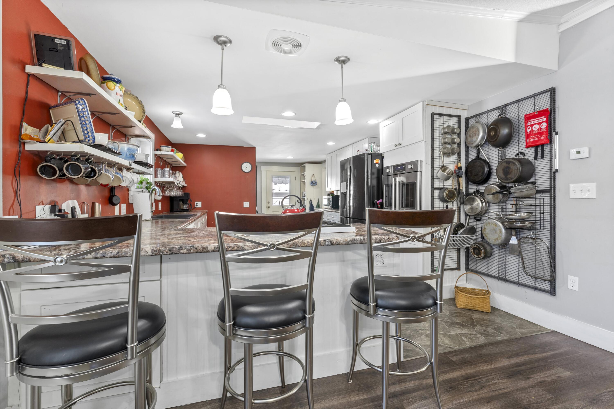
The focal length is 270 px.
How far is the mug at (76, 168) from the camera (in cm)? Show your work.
Edges: (80, 156), (65, 174)
True size ≈ 12.9 cm
Size in pixels = sqrt((80 - 65)^2 + (174 - 156)^2) = 23 px
Depth = focal length * true size / size in pixels = 270 * 12.9 / 23 = 151.4 cm
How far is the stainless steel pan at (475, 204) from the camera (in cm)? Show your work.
Edges: (465, 212), (484, 197)
True size ≈ 26.9 cm
Size in pixels = sqrt((484 - 465)^2 + (212 - 197)^2) = 24 px
Depth = focal length * true size / size in pixels = 270 * 26.9 / 24 = 302.6 cm
